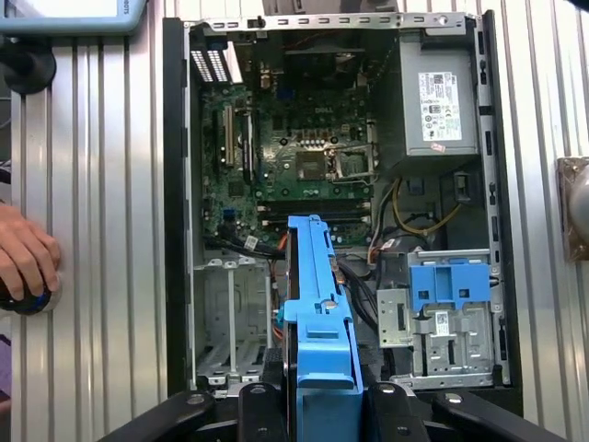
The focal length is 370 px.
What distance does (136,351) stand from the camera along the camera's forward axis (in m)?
0.533

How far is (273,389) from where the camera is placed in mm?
113

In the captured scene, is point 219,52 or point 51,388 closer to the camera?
point 219,52

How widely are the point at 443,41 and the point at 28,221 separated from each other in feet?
1.981

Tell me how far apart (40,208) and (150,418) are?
1.869ft

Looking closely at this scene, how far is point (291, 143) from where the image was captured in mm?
536

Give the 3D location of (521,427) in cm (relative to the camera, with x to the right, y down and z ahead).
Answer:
(6.1, 5.3, 9.5)

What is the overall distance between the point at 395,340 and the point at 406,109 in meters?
0.247

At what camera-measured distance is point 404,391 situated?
0.111 meters

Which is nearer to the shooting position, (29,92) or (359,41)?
(359,41)

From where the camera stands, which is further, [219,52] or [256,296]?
[256,296]

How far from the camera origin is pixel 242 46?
1.429 ft

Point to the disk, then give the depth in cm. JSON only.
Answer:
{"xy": [317, 305], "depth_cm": 14.9}

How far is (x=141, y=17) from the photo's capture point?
0.547 meters

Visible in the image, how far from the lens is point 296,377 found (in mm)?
118

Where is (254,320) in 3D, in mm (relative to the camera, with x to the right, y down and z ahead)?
(-55, 139, 530)

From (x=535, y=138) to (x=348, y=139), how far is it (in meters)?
0.298

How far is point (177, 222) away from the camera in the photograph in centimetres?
37.0
